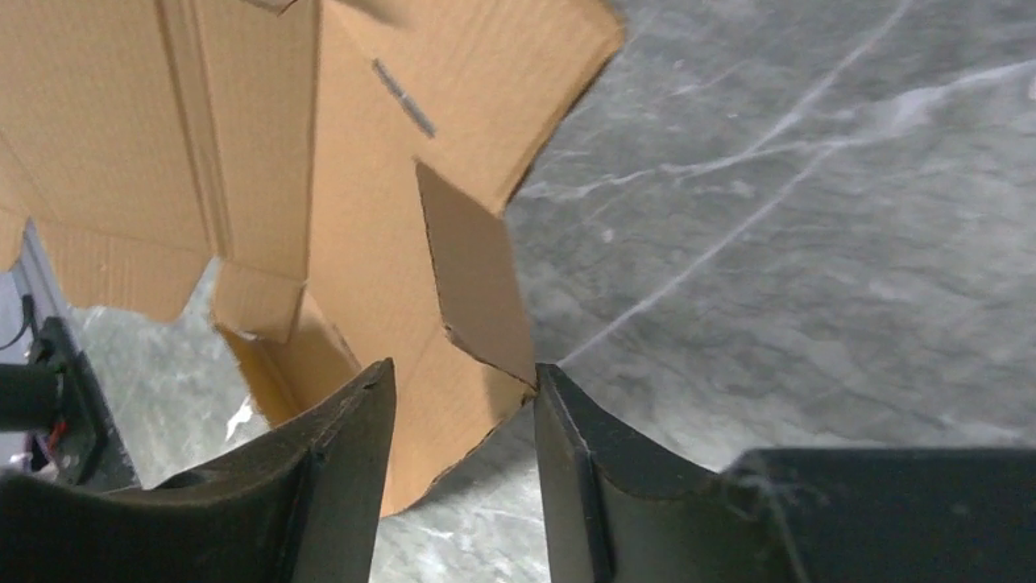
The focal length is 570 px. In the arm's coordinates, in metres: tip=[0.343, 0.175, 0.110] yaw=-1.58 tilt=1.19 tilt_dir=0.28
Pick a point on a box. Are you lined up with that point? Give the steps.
Box: at (297, 133)
Spot straight below the gripper: (619, 396)
Error right in the image ≈ -0.076 m
Error up in the image ≈ 0.092 m
Image right, in the arm's axes = (cos(yaw), sin(yaw)) = (cos(-1.58), sin(-1.58)) = (-0.009, -1.000)
Image up, in the arm's axes = (-sin(yaw), cos(yaw)) = (1.000, -0.009)
Move = error right × image right + error up × image up = -0.076 × (-0.009, -1.000) + 0.092 × (1.000, -0.009) = (0.093, 0.075) m
Goal = tip + move = (0.343, 0.175) + (0.093, 0.075) = (0.436, 0.250) m
Length of the move = √(0.093² + 0.075²) = 0.119 m
Lined up (within 0.02 m)? 0.119 ≥ 0.02, so no
